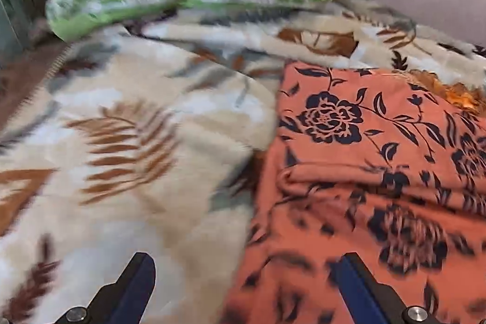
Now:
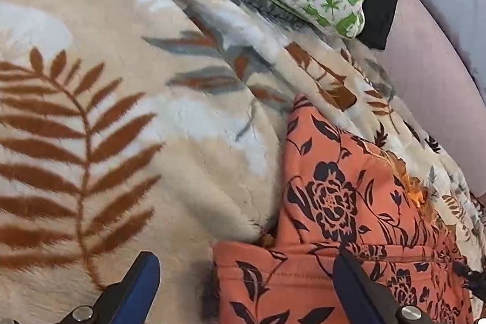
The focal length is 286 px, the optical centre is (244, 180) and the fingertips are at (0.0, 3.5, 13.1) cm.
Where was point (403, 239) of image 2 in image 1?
[432, 132]
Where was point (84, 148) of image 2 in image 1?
[137, 140]
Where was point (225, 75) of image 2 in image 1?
[220, 73]
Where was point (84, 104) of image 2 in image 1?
[135, 121]
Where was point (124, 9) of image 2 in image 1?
[148, 65]
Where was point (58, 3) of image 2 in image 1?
[108, 79]
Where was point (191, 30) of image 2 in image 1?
[191, 58]
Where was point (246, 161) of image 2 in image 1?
[246, 116]
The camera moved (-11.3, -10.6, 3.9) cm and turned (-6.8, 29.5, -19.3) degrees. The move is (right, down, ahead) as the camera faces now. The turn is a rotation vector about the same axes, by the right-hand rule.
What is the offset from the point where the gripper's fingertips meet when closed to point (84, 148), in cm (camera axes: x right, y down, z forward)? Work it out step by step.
Same point in image 1: (137, 140)
Lens distortion: noticeable, but triangulation still works here
Corrected for the turn = (137, 140) rotated by (6.8, -29.5, 19.3) degrees = (-62, -4)
Shift in y = -4 − 148 = -152 px
Pixels from centre = -4 − 180 = -184 px
Depth = (focal length × move down − pixels from centre × move ahead) / shift = (286 × (-10.6) − (-184) × 3.9) / (-152) = (-3031.6 − (-717.6)) / (-152) = -2314 / (-152) = 15.2 cm
Right of the camera ≈ -9.6 cm
Down from the camera ≈ -2.0 cm
Offset = (right, down, depth) − fingertips = (-9.6, -2.0, 15.2) − (0.0, 3.5, 13.1) = (-9.6, -5.5, 2.1) cm
Between the fingers? no
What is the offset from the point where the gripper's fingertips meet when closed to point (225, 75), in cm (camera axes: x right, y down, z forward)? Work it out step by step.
Same point in image 1: (220, 73)
Lens distortion: small
Corrected for the turn = (220, 73) rotated by (6.8, -29.5, 19.3) degrees = (103, -21)
Shift in x = 103 − 225 = -122 px
Pixels from centre = 103 − 244 = -141 px
Depth = (focal length × move right − pixels from centre × move ahead) / shift = (286 × (-11.3) − (-141) × 3.9) / (-122) = (-3231.8 − (-549.9)) / (-122) = -2681.9 / (-122) = 22.0 cm
Right of the camera ≈ -1.6 cm
Down from the camera ≈ -8.6 cm
Offset = (right, down, depth) − fingertips = (-1.6, -8.6, 22.0) − (0.0, 3.5, 13.1) = (-1.6, -12.1, 8.9) cm
Between the fingers? no
